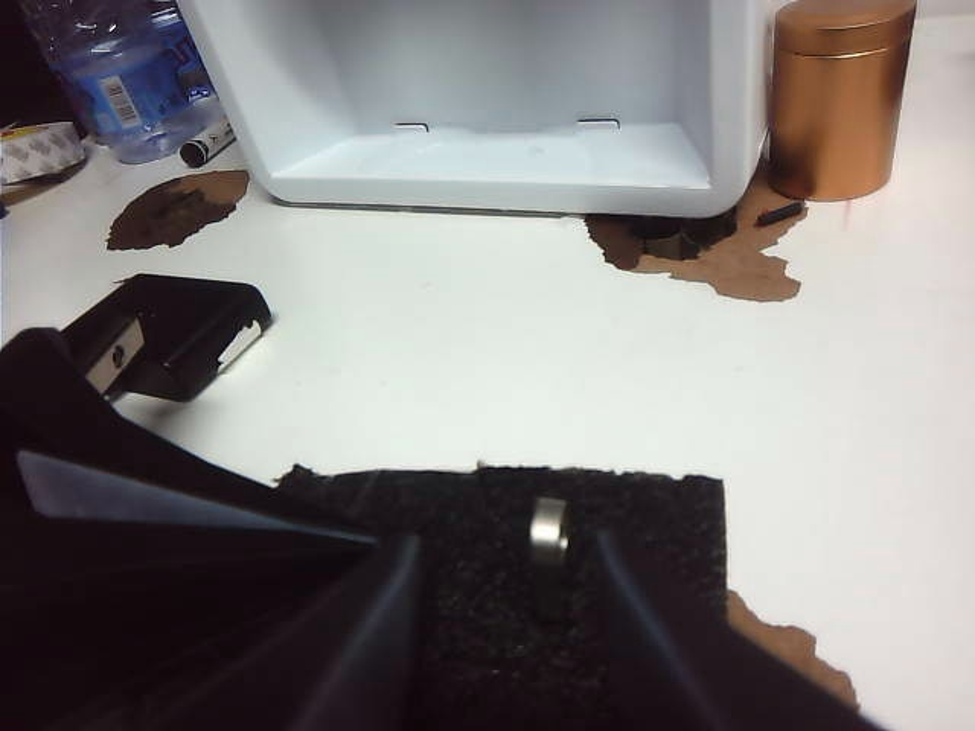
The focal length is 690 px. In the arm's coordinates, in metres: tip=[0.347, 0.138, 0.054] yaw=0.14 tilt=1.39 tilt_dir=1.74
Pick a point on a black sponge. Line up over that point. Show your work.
Black sponge: pixel (503, 594)
Going straight down, the gripper lands at: (468, 712)
Gap right in the image ≈ 0.006 m
Gap up in the image ≈ 0.020 m
Image right, in the arm's axes = (cos(yaw), sin(yaw)) = (cos(0.14), sin(0.14)) = (0.990, 0.140)
Image up, in the arm's axes = (-sin(yaw), cos(yaw)) = (-0.140, 0.990)
Move = gap right × image right + gap up × image up = 0.006 × (0.990, 0.140) + 0.020 × (-0.140, 0.990) = (0.003, 0.021) m
Target = tip + move = (0.347, 0.138) + (0.003, 0.021) = (0.350, 0.159) m
Distance to move = √(0.003² + 0.021²) = 0.021 m
Lined up already (within 0.02 m)? 0.021 ≥ 0.02, so no
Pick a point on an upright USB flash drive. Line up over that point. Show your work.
Upright USB flash drive: pixel (549, 530)
Going straight down, the gripper lands at: (468, 712)
Gap right in the image ≈ 0.016 m
Gap up in the image ≈ 0.022 m
Image right, in the arm's axes = (cos(yaw), sin(yaw)) = (cos(0.14), sin(0.14)) = (0.990, 0.140)
Image up, in the arm's axes = (-sin(yaw), cos(yaw)) = (-0.140, 0.990)
Move = gap right × image right + gap up × image up = 0.016 × (0.990, 0.140) + 0.022 × (-0.140, 0.990) = (0.013, 0.024) m
Target = tip + move = (0.347, 0.138) + (0.013, 0.024) = (0.360, 0.162) m
Distance to move = √(0.013² + 0.024²) = 0.027 m
Lined up already (within 0.02 m)? 0.027 ≥ 0.02, so no
